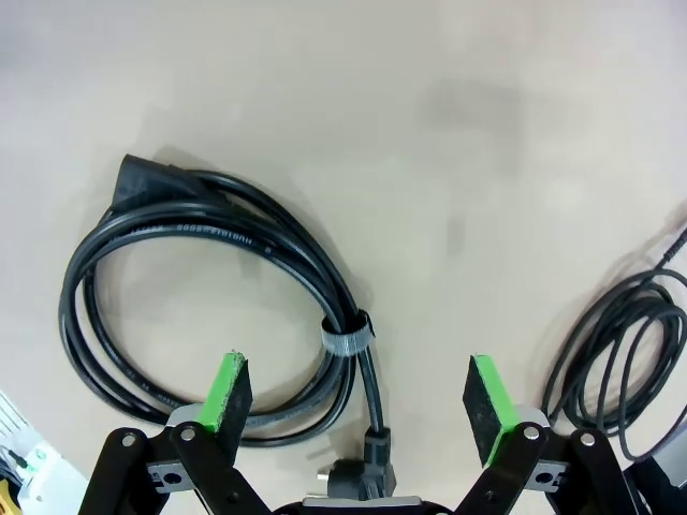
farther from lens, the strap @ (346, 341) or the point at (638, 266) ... The point at (638, 266)
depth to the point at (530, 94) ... 15.1 cm
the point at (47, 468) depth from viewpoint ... 35.0 cm
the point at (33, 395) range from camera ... 18.9 cm
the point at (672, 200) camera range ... 17.8 cm
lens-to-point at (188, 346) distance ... 18.3 cm
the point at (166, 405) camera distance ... 19.1 cm
